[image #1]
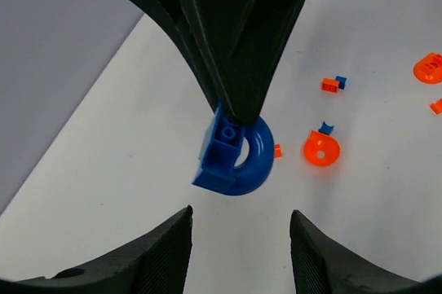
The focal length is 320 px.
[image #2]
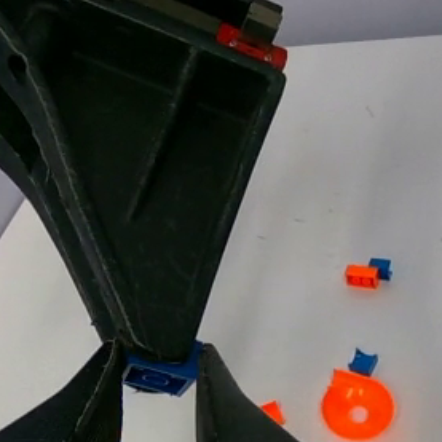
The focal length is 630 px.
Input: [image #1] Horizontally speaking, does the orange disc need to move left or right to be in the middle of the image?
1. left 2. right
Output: 1. left
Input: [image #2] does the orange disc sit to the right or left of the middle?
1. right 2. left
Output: 1. right
